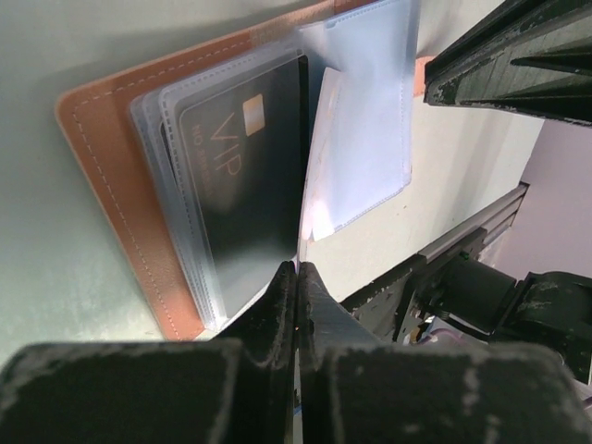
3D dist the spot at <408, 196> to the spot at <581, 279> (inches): 7.9
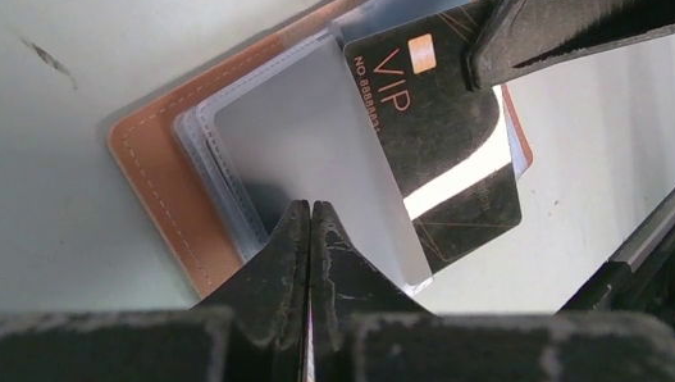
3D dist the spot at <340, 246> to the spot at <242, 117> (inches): 2.0
